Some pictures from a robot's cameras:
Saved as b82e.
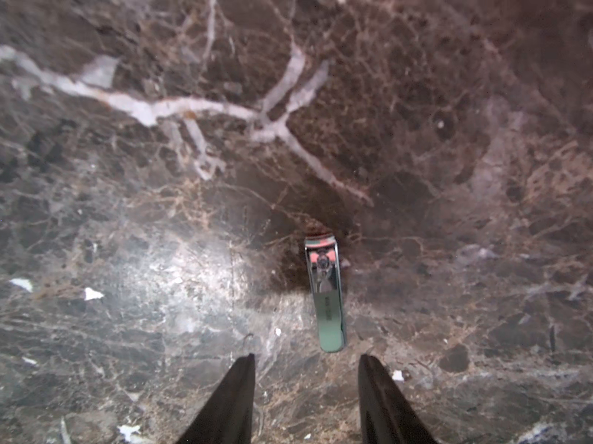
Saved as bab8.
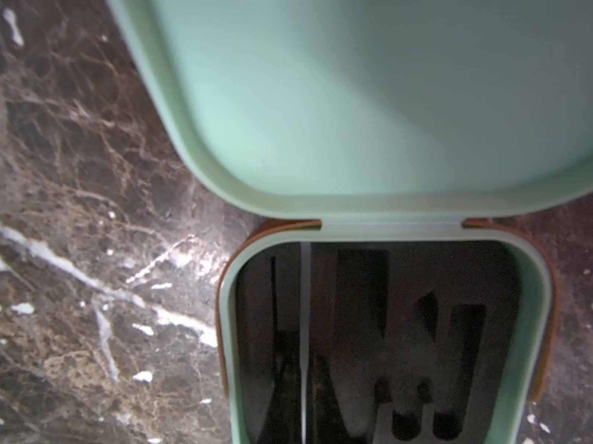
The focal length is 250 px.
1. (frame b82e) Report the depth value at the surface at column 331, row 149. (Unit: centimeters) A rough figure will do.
9 centimetres
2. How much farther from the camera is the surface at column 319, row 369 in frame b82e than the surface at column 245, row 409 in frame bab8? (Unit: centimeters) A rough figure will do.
2 centimetres
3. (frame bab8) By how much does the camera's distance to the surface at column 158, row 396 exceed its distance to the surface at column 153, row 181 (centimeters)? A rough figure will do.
2 centimetres
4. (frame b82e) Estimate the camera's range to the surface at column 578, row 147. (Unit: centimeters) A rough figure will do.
10 centimetres
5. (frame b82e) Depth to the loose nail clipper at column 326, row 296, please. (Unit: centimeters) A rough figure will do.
11 centimetres
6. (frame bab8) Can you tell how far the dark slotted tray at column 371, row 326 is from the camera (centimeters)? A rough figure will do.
9 centimetres
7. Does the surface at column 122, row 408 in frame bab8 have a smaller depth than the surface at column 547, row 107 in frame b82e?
No
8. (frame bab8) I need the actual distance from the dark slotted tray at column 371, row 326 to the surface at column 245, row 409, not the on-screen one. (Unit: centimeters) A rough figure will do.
6 centimetres
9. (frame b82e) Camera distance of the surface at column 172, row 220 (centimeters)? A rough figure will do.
10 centimetres
